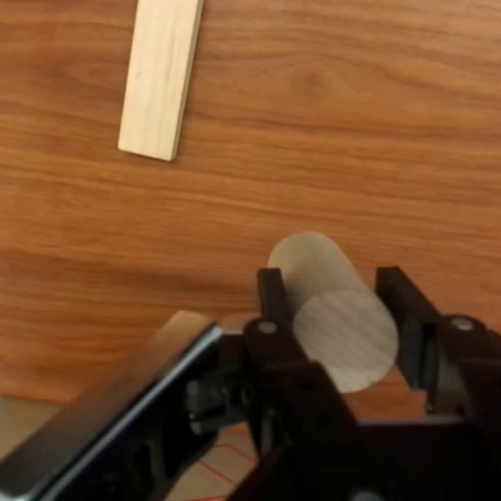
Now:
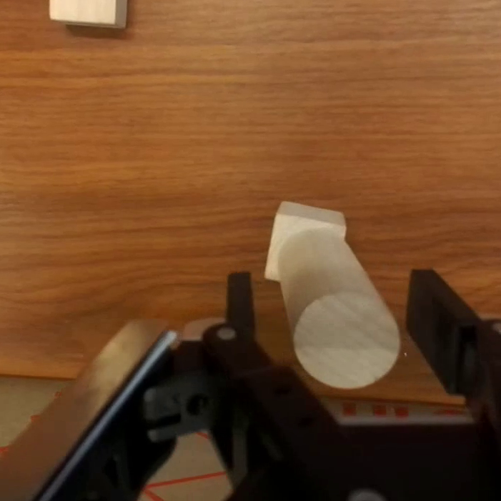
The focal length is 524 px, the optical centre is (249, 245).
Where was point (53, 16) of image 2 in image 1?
[120, 145]
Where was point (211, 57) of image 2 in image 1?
[241, 187]
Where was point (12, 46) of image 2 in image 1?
[79, 155]
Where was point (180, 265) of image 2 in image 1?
hidden
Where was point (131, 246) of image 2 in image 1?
[159, 316]
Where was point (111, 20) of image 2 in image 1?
[167, 156]
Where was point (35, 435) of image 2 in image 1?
on the gripper
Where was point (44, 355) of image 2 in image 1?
[77, 389]
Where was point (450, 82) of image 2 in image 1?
[419, 231]
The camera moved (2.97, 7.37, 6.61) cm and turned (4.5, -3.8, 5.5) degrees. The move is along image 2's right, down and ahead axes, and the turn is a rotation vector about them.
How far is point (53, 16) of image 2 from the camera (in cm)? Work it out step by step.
Same point in image 1: (120, 145)
Lens distortion: small
Without the rotation = (120, 145) rotated by (-4.5, 3.8, -5.5) degrees = (151, 199)
Disparity in y = 199 - 16 = 183 px
Pixels from centre = 199 - 245 = -46 px
Depth = (focal length × move down - pixels from centre × move ahead) / disparity = (524 × 7.37 - (-46) × 6.61) / 183 = (3861.88 - (-304.06)) / 183 = 4165.94 / 183 = 22.8 cm
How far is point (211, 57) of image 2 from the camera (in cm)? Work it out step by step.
Same point in image 1: (241, 187)
Lens distortion: small
Without the rotation = (241, 187) rotated by (-4.5, 3.8, -5.5) degrees = (272, 228)
Disparity in y = 228 - 57 = 171 px
Pixels from centre = 228 - 245 = -17 px
Depth = (focal length × move down - pixels from centre × move ahead) / disparity = (524 × 7.37 - (-17) × 6.61) / 171 = (3861.88 - (-112.37)) / 171 = 3974.25 / 171 = 23.2 cm
